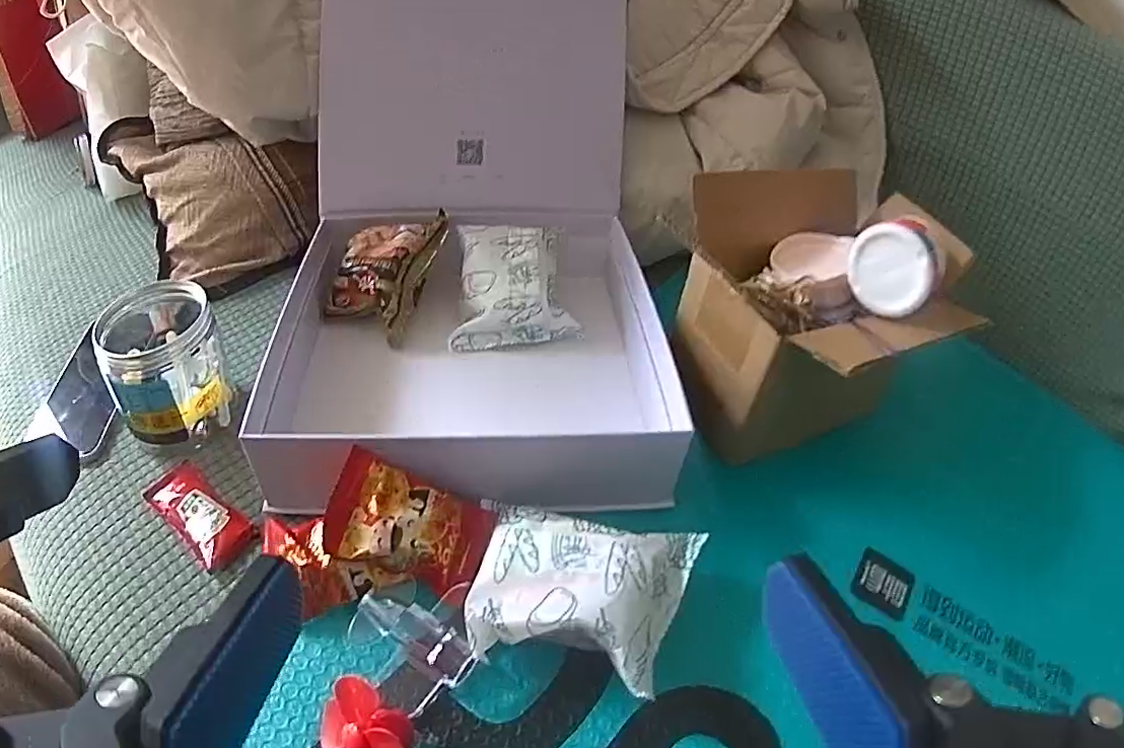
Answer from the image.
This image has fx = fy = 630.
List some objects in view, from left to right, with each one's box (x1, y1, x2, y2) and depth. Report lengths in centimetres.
1. clear plastic jar: [92, 281, 230, 444], 29.6 cm
2. red snack packet: [144, 461, 256, 573], 29.6 cm
3. red snack packet: [264, 516, 356, 620], 26.7 cm
4. red snack packet: [324, 446, 497, 597], 27.4 cm
5. white snack packet: [448, 225, 583, 353], 40.4 cm
6. white snack packet: [464, 509, 708, 698], 25.8 cm
7. brown cardboard box: [674, 169, 987, 463], 31.8 cm
8. white jar: [848, 217, 946, 318], 28.2 cm

